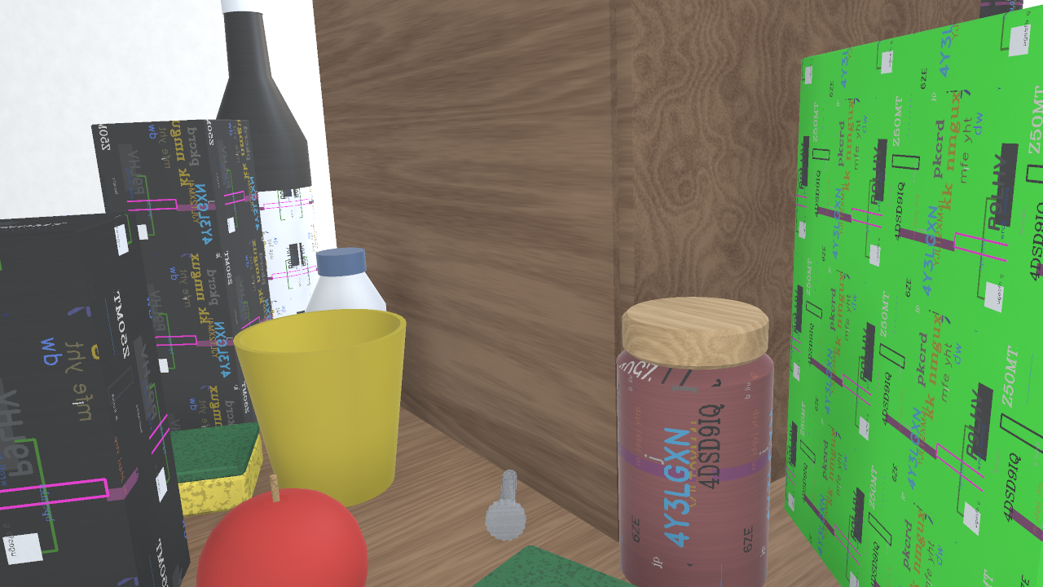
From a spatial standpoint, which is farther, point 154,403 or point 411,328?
point 411,328

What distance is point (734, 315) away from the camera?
0.286 metres

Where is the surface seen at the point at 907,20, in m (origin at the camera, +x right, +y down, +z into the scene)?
(0.208, -0.147, 0.402)

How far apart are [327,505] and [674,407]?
13.6 cm

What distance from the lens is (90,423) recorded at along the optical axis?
26.3 cm

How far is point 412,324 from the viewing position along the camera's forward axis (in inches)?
19.33

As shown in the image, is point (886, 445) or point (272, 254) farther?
point (272, 254)

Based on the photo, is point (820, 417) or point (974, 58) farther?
point (820, 417)

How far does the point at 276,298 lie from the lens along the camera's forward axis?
23.20 inches

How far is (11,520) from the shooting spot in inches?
10.43

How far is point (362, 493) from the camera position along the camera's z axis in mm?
392

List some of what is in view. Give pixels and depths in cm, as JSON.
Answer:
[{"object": "box", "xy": [193, 253], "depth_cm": 46.3}, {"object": "jar", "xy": [694, 443], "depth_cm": 27.3}]

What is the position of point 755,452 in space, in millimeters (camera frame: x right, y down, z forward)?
(88, 60, 280)

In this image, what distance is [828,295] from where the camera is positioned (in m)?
0.305

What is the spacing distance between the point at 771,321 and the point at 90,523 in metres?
0.308

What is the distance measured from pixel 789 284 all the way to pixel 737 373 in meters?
0.126

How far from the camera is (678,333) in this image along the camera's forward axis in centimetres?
26.9

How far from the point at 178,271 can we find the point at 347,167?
0.138m
